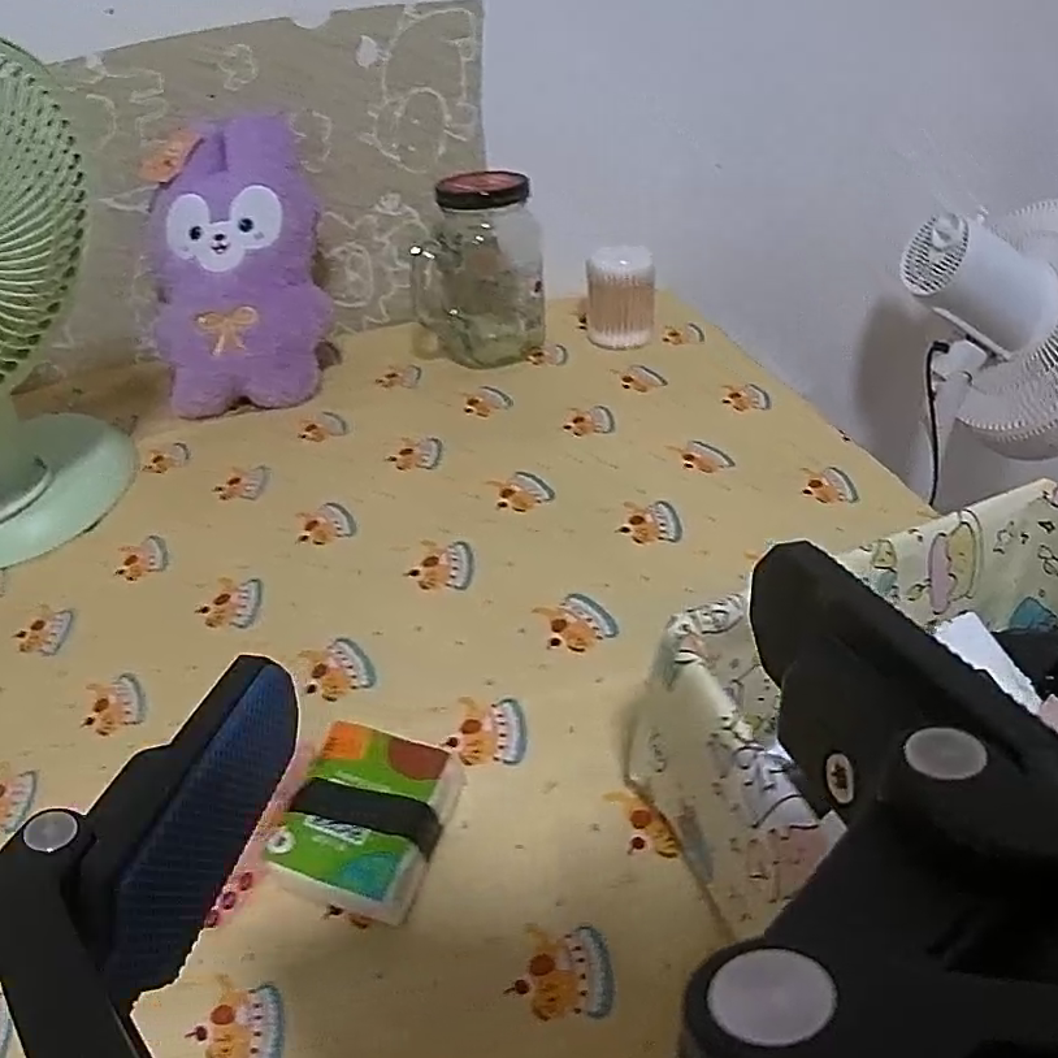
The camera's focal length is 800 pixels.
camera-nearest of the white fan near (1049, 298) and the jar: jar
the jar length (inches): 5.9
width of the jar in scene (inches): 3.9
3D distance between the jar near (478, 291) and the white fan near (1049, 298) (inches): 22.0
